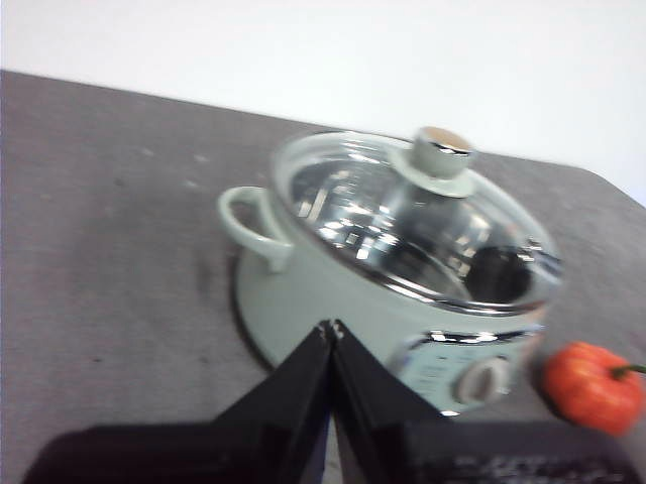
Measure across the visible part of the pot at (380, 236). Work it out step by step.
Real span ≈ 23.0 cm
Opposite edges: (219, 207), (550, 302)
Apparent span = √((550 − 219)² + (302 − 207)²) = 344 px
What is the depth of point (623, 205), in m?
0.988
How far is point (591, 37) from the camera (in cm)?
90.6
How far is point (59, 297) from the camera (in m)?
0.361
